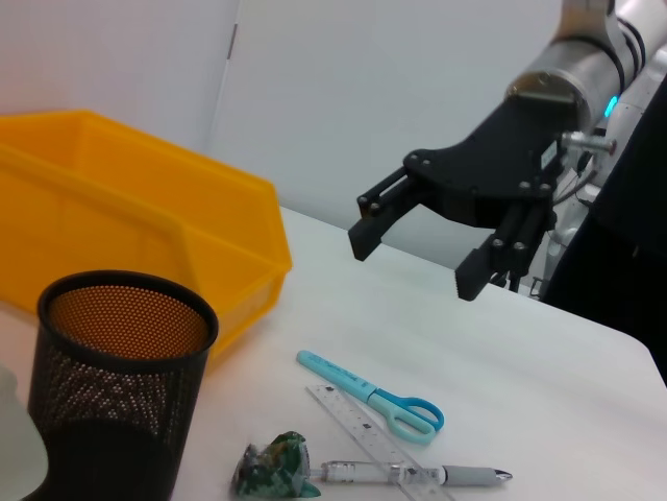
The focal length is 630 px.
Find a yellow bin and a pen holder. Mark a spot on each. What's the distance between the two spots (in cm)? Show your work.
Yellow bin: pixel (100, 195), depth ≈ 39.6 cm
Pen holder: pixel (126, 338), depth ≈ 34.5 cm
Gap in the image plane ≈ 8.8 cm
Depth gap = 39.6 - 34.5 = 5.1 cm
Total distance = √(gap in the image plane² + depth gap²) = √(8.8² + 5.1²) = 10.2 cm
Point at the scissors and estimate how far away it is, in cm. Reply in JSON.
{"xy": [397, 409], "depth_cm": 46.8}
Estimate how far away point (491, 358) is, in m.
0.606
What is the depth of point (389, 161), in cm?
81.7
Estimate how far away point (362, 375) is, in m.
0.509
